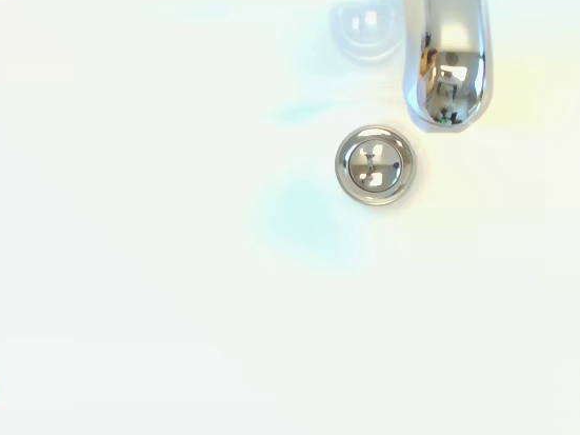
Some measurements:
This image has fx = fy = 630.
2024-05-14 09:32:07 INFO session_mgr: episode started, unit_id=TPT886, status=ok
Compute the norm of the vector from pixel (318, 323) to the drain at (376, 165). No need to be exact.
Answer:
13 centimeters
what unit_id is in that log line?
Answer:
TPT886
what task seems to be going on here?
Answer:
Can't tell, nothing is being held or handled in view.
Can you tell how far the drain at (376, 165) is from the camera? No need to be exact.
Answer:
49 centimeters
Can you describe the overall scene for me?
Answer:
It's a bright, mostly white surface that looks like a sink basin, seen from above. A shiny chrome spout comes in from the top right, with a round metal drain fitting just below and left of it. A faint rounded reflection shows near the top, and the rest is blank white with slight colour tints.
